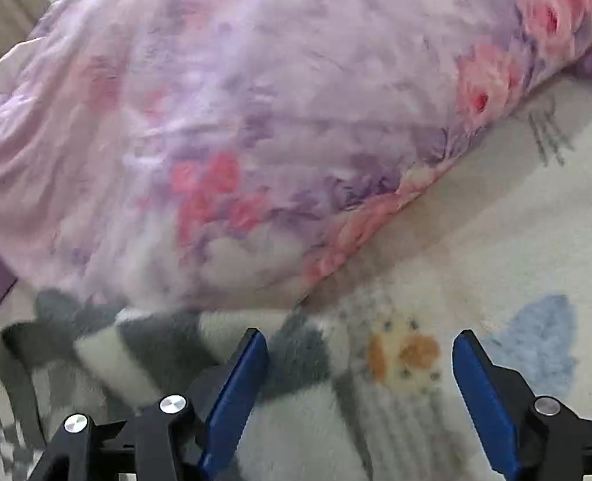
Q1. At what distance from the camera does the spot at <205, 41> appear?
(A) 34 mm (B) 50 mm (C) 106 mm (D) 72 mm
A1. (C) 106 mm

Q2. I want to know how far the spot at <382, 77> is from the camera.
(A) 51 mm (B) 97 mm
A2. (B) 97 mm

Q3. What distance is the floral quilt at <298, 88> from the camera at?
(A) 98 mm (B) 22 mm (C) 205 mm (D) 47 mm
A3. (A) 98 mm

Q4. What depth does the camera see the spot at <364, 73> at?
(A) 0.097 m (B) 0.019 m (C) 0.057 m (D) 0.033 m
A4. (A) 0.097 m

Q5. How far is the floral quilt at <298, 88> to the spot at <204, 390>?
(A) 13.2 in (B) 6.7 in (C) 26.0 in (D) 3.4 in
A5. (D) 3.4 in

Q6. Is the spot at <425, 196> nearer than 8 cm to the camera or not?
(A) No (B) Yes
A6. (A) No

